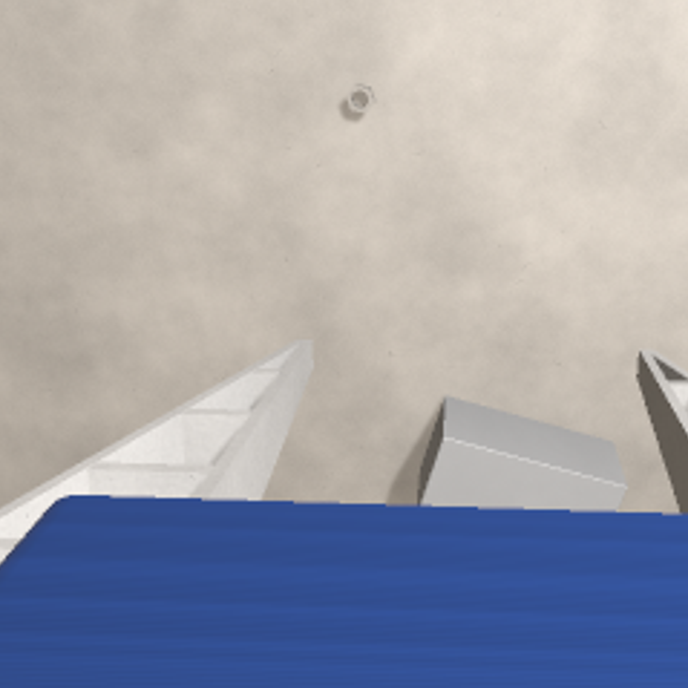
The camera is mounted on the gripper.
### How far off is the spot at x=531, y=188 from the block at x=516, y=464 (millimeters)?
Roughly 147 millimeters

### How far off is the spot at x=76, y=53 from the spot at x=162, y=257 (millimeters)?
Roughly 114 millimeters

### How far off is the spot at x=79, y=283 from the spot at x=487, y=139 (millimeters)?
Roughly 238 millimeters

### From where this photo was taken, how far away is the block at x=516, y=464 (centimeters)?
Roughly 45.8 centimeters

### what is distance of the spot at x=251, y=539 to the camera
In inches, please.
Roughly 3.4 inches

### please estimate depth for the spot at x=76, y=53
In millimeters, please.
Roughly 450 millimeters

